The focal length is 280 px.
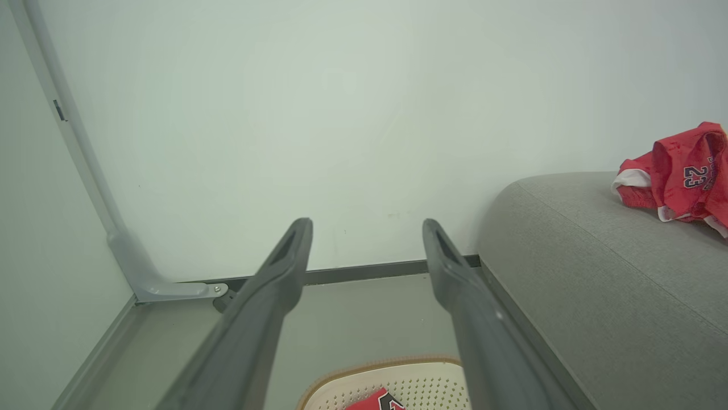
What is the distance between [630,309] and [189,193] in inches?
33.14

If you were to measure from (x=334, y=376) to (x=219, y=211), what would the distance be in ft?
1.50

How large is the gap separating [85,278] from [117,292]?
0.10m

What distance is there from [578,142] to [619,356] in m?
0.55

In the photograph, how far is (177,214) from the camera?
642 millimetres

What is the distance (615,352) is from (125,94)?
950 mm

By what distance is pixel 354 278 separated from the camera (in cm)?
82.3

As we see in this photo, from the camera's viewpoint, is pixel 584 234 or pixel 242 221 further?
pixel 242 221

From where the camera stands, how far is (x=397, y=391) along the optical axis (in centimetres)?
48.1

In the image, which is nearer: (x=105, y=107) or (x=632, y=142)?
(x=105, y=107)

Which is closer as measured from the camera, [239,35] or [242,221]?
[239,35]

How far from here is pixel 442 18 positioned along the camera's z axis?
0.53 m

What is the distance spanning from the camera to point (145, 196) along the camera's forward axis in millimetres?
609

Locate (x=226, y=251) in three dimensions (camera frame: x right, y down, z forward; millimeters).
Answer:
(-361, 86, 713)

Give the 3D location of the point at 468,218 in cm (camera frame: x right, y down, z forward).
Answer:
(28.9, 0.0, 78.6)

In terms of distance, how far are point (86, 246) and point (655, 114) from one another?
139.0cm

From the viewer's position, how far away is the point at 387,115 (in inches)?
23.94

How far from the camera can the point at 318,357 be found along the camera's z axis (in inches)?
24.28

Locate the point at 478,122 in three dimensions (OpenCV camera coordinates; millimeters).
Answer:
(263, -224, 648)

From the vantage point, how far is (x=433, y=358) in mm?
466

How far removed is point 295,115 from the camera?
1.899 ft
